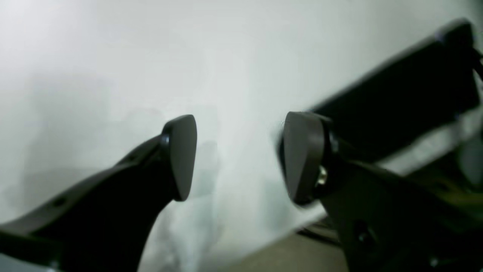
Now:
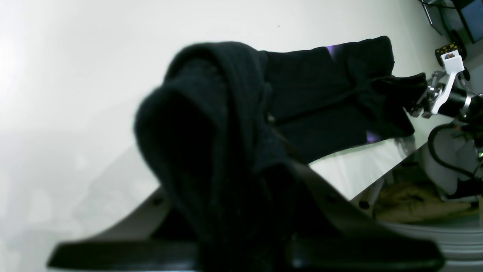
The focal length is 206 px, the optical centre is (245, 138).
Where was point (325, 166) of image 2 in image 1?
hidden
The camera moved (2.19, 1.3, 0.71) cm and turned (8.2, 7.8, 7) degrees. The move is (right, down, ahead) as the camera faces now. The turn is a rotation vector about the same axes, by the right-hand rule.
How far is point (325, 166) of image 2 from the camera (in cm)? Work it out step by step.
Same point in image 1: hidden, so can't triangulate
Estimated depth ≈ 31.2 cm
